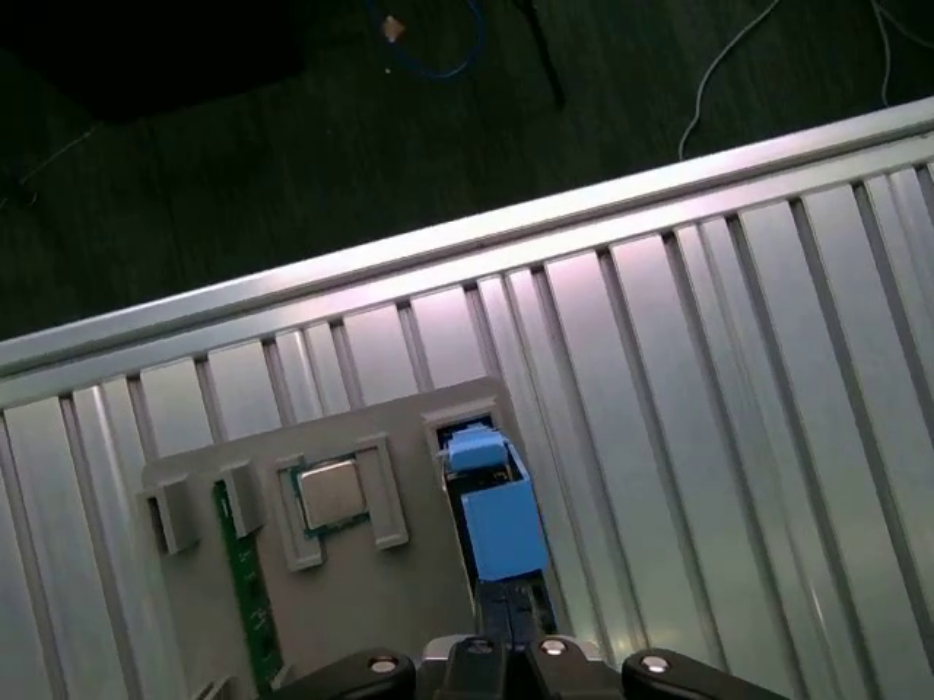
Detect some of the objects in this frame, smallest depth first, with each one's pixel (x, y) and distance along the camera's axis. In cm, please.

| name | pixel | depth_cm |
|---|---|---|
| green RAM module | [257, 621] | 29.5 |
| silver CPU chip | [330, 493] | 30.6 |
| blue cable | [409, 61] | 118.6 |

